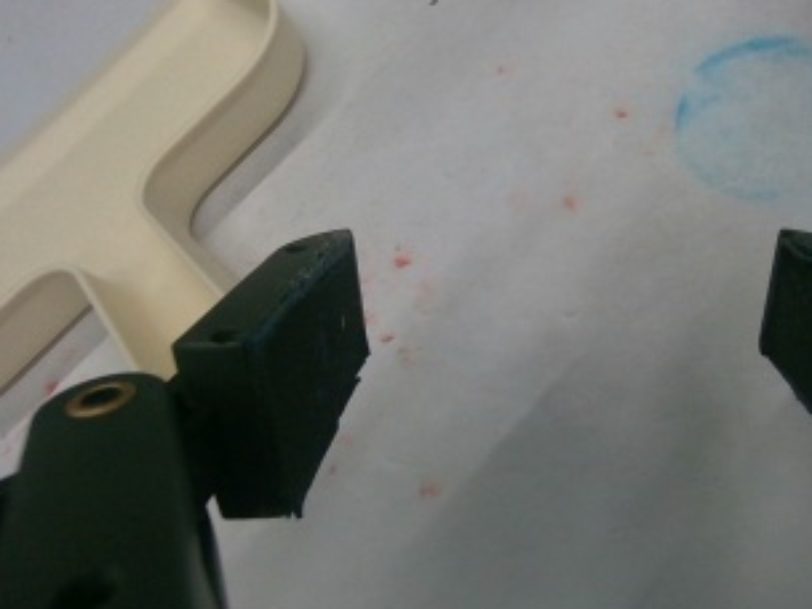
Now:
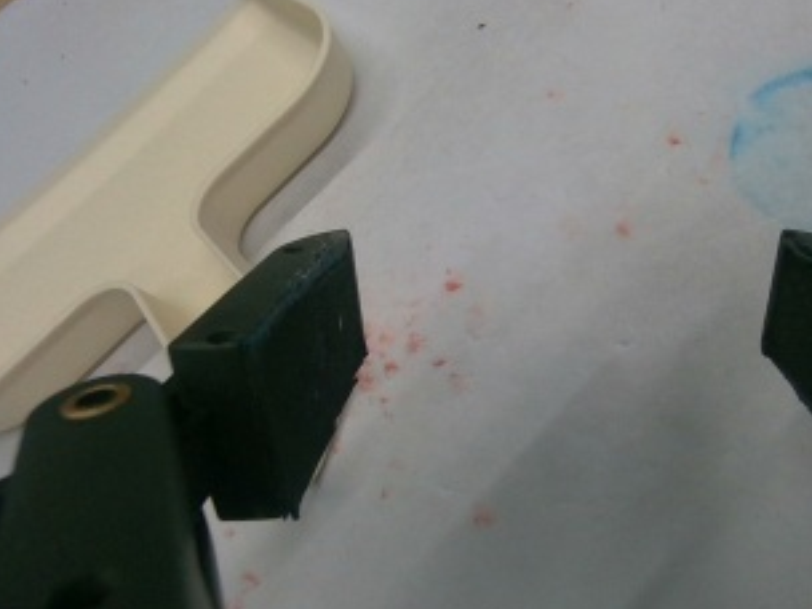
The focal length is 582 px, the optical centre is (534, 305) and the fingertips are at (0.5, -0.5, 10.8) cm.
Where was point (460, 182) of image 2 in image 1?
[411, 159]
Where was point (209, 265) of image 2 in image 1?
[156, 248]
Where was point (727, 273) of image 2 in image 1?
[671, 243]
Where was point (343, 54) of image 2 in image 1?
[294, 33]
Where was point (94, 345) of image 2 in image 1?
[40, 331]
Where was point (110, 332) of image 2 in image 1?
[56, 318]
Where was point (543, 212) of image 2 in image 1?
[492, 187]
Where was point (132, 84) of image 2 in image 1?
[79, 67]
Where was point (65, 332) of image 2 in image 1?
[6, 317]
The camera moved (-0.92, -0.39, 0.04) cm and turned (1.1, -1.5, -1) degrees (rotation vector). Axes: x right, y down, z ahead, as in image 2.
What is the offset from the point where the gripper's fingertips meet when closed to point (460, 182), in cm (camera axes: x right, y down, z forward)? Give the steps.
Same point in image 1: (411, 159)
Lens distortion: small
Corrected for the turn = (411, 159) rotated by (-1.1, 1.5, 1) degrees = (430, 170)
Disparity in x = 430 - 460 = -30 px
Pixels from centre = 430 - 534 = -104 px
Depth = (focal length · move right - pixels from centre · move ahead) / disparity = (582 · (-0.92) - (-104) · 0.04) / (-30) = (-535.44 - (-4.16)) / (-30) = -531.28 / (-30) = 17.7 cm
Right of the camera = (x - centre x) · depth / focal length = (460 - 534) · 17.7 / 582 = -2.3 cm
Down from the camera = (y - centre y) · depth / focal length = (182 - 305) · 17.7 / 582 = -3.7 cm
Offset = (right, down, depth) - fingertips = (-2.3, -3.7, 17.7) - (0.5, -0.5, 10.8) = (-2.8, -3.2, 6.9) cm
Between the fingers? no
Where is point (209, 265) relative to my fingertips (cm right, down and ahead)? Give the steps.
Same point in image 1: (156, 248)
Lens distortion: small
Corrected for the turn = (156, 248) rotated by (-1.1, 1.5, 1) degrees = (179, 254)
Disparity in x = 179 - 209 = -30 px
Pixels from centre = 179 - 534 = -355 px
Depth = (focal length · move right - pixels from centre · move ahead) / disparity = (582 · (-0.92) - (-355) · 0.04) / (-30) = (-535.44 - (-14.2)) / (-30) = -521.24 / (-30) = 17.4 cm
Right of the camera = (x - centre x) · depth / focal length = (209 - 534) · 17.4 / 582 = -9.7 cm
Down from the camera = (y - centre y) · depth / focal length = (265 - 305) · 17.4 / 582 = -1.2 cm
Offset = (right, down, depth) - fingertips = (-9.7, -1.2, 17.4) - (0.5, -0.5, 10.8) = (-10.2, -0.7, 6.6) cm
Between the fingers? no
